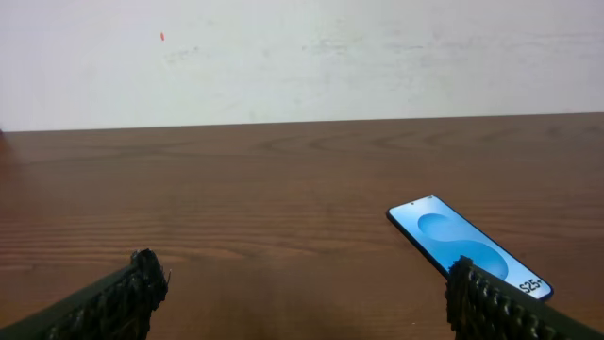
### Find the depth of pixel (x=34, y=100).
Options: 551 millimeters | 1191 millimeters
551 millimeters

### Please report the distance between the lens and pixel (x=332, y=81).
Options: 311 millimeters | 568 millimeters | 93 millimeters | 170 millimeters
568 millimeters

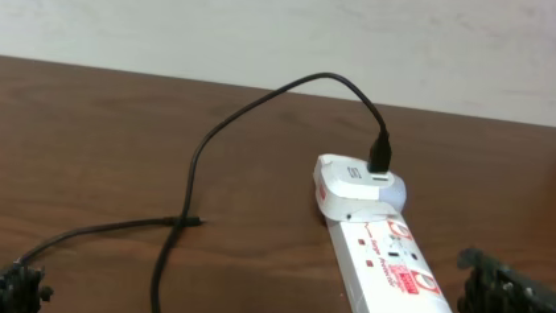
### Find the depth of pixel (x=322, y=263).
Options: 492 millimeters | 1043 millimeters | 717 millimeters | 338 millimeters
338 millimeters

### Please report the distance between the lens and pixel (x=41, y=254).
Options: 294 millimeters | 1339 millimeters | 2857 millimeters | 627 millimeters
294 millimeters

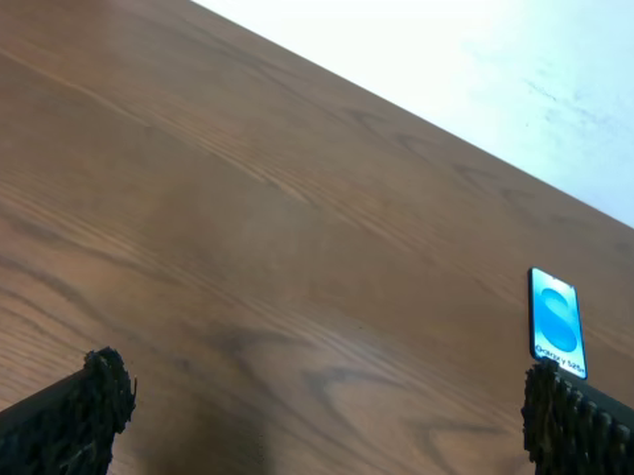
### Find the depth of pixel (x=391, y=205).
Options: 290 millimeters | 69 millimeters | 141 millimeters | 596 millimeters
596 millimeters

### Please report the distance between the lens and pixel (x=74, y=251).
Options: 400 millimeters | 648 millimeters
400 millimeters

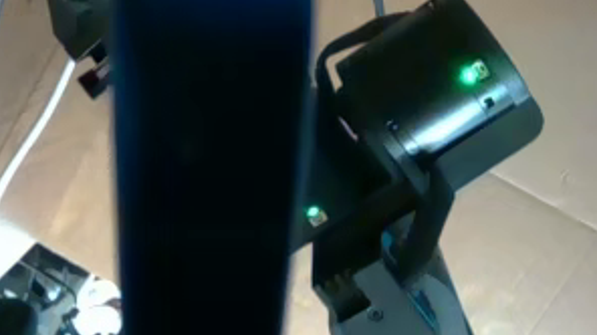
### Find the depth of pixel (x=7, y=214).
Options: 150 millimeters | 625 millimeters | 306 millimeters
625 millimeters

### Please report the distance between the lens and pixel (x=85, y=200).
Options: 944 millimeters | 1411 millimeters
944 millimeters

